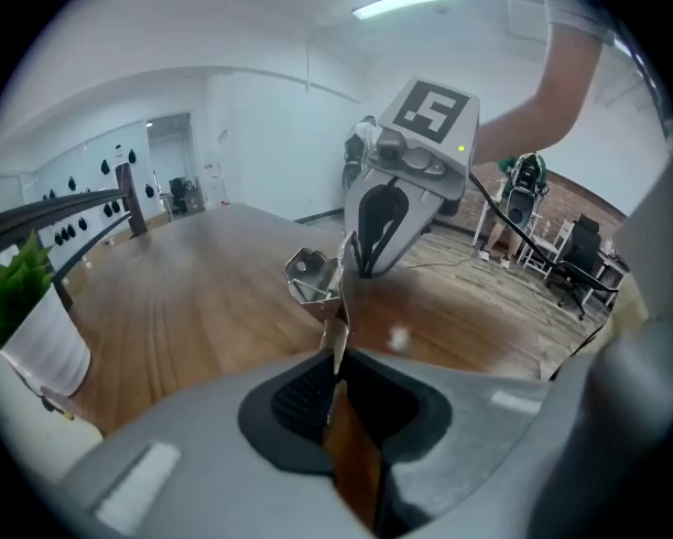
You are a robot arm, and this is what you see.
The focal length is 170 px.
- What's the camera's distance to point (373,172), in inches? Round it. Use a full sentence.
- Point (373,172) appears at a camera distance of 6 inches.
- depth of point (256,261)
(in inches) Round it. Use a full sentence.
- From where the picture was taken, point (256,261) is about 10 inches away.
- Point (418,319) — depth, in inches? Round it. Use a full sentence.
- The camera sees point (418,319) at a depth of 6 inches.
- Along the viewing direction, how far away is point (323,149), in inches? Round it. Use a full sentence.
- Measured from the camera, point (323,149) is 87 inches away.
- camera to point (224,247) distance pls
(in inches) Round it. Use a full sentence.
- By my estimate, point (224,247) is 11 inches from the camera.
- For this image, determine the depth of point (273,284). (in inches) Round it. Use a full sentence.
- The range from the camera to point (273,284) is 8 inches.
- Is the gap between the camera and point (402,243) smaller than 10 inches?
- Yes.
